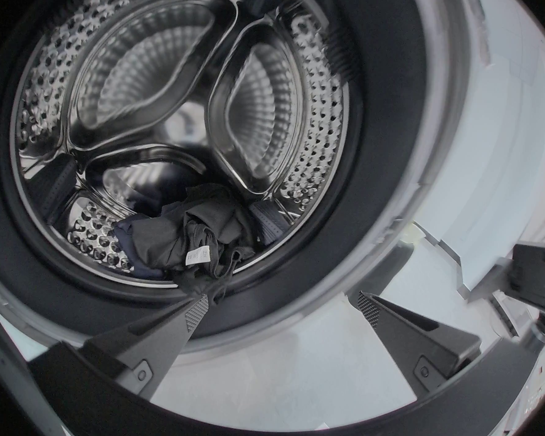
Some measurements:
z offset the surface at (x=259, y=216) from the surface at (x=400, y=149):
0.243 metres
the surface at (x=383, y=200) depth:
0.107 metres
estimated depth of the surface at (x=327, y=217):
0.168 metres
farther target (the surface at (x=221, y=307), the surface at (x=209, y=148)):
the surface at (x=209, y=148)
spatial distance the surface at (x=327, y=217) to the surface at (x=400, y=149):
0.100 metres
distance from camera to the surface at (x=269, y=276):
0.190 metres
